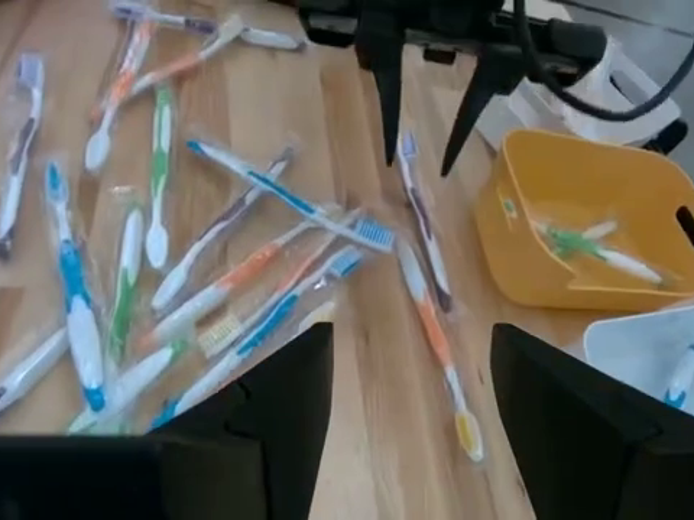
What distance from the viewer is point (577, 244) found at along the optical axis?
418 millimetres

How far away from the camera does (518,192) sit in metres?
0.341

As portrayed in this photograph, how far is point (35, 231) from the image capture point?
0.312 meters

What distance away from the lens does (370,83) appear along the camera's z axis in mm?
504

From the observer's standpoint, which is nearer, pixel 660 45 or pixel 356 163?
pixel 356 163

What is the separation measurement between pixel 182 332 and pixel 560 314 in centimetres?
30.2

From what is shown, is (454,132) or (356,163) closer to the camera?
(454,132)

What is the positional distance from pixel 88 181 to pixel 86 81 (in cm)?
10.8

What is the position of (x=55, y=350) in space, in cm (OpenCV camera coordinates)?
(-16.5, 5.1, 27.2)

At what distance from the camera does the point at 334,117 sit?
0.456m

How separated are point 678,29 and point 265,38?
4.112 meters

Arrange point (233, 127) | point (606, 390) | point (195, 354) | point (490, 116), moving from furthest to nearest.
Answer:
point (490, 116) → point (233, 127) → point (195, 354) → point (606, 390)

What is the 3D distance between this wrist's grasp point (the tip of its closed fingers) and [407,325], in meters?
0.244

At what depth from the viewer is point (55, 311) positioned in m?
0.288

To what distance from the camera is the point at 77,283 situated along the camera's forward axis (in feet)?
0.936

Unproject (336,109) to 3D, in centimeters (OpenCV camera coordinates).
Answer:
(-1.0, -14.8, 46.3)

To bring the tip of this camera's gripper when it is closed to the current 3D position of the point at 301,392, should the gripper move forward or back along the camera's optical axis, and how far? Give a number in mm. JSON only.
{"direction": "back", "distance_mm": 34}

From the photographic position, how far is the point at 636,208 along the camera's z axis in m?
0.462

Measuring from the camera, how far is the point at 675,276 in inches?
16.21

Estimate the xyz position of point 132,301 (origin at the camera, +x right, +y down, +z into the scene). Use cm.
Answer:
(-13.5, 2.6, 30.3)

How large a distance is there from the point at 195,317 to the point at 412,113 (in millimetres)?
318

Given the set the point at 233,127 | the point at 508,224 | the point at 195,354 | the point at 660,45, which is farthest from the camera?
the point at 660,45

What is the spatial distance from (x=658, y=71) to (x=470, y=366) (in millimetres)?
3409

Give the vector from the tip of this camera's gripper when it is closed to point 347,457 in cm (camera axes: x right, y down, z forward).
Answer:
(-1.5, 10.2, 17.7)

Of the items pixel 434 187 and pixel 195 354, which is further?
pixel 434 187

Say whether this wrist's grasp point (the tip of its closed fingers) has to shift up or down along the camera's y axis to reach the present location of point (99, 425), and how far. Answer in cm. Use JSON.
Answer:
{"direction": "down", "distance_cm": 6.7}

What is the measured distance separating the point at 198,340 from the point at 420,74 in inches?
15.80
